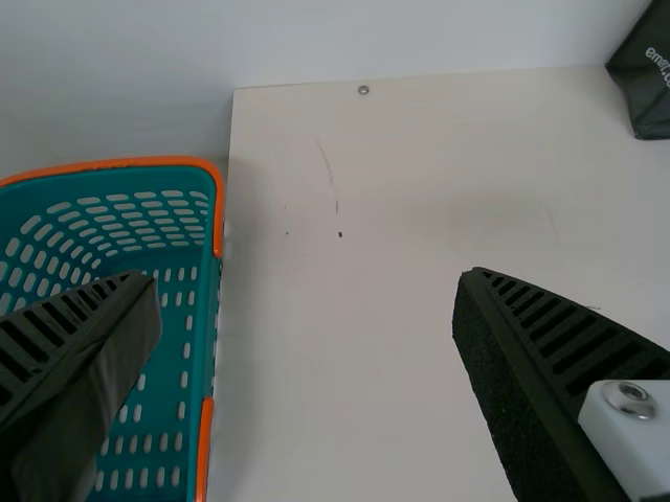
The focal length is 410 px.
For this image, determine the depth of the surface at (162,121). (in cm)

Maybe 58.1 centimetres.

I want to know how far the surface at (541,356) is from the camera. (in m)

About 0.081 metres.

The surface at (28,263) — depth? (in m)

Maybe 0.462 metres.

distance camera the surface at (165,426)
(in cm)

Roughly 49.7 centimetres from the viewpoint.

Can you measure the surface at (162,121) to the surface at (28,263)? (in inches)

I get 9.9 inches.

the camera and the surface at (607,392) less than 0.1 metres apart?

Yes

